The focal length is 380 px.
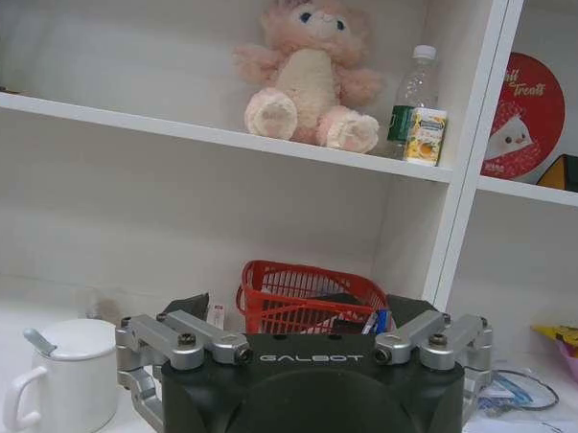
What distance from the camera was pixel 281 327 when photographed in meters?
0.59

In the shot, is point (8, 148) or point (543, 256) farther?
point (543, 256)

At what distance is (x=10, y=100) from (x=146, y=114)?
10.06 inches

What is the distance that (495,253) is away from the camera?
77.5 cm

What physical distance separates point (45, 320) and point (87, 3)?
1.828 feet

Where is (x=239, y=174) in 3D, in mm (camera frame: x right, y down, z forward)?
(-96, -80, 720)

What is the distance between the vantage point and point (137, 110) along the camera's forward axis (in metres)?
0.69

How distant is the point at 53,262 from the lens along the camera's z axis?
732 mm

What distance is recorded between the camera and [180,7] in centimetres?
66.4

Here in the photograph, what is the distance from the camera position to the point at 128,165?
70.8 cm

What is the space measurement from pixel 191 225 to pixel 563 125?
69.7cm

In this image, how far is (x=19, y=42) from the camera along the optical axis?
663mm

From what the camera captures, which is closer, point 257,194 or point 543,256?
point 257,194

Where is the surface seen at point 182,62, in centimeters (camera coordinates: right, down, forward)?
(-19.5, -28.3, 68.1)

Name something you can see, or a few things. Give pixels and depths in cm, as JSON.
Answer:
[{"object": "pink teddy bear", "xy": [309, 64], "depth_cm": 58.2}]

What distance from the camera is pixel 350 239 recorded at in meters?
0.75

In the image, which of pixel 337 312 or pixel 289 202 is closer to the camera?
pixel 337 312

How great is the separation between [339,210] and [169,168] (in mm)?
340
